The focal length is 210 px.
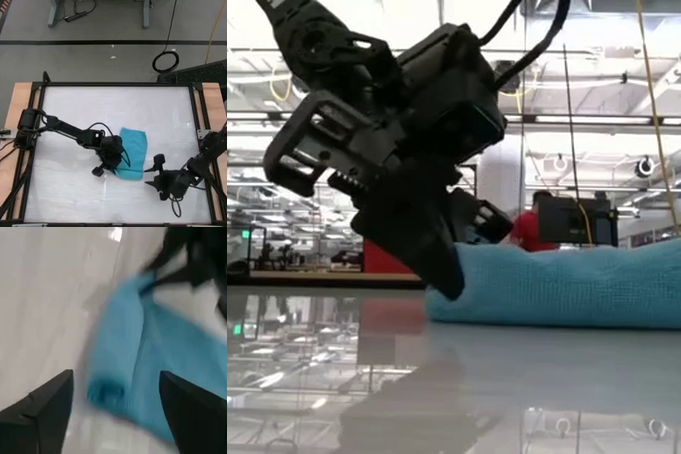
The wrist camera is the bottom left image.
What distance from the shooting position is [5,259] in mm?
199

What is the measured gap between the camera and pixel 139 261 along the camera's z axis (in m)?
0.29

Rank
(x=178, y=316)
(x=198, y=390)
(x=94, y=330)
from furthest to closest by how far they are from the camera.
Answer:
1. (x=178, y=316)
2. (x=94, y=330)
3. (x=198, y=390)

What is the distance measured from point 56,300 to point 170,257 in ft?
0.41

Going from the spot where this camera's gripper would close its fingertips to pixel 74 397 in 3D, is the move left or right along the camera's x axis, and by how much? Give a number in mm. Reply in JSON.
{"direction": "left", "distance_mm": 34}

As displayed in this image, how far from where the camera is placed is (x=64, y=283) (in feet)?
0.71

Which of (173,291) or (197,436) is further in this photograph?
(173,291)

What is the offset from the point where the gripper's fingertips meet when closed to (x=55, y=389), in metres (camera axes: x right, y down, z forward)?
(-0.025, 0.000, -0.033)

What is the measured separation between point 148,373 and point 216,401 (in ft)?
0.43

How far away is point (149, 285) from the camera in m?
0.23

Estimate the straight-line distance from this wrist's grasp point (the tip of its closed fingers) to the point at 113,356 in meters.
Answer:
0.07

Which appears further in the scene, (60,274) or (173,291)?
(173,291)

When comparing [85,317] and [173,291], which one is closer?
[85,317]

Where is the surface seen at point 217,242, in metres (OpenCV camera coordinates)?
(0.094, -0.089, 0.190)

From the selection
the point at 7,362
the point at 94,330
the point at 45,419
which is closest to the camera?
the point at 45,419

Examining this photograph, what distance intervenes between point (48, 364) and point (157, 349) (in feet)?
0.39

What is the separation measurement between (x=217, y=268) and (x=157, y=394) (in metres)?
0.13

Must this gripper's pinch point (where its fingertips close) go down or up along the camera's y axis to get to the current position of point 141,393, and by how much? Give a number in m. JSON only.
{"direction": "down", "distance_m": 0.030}

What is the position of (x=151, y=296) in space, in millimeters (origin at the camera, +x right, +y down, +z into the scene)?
(47, -55, 259)

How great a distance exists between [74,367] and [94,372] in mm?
20

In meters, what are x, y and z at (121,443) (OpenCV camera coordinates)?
(0.006, 0.080, 0.160)

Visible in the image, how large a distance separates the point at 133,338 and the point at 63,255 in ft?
0.43

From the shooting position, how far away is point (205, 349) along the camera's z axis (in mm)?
250

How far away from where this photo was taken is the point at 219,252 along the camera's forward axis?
19.2cm

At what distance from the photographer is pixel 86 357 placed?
18.4cm

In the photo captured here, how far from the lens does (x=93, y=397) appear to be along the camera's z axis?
16.5cm

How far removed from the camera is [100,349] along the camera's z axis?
7.04 inches
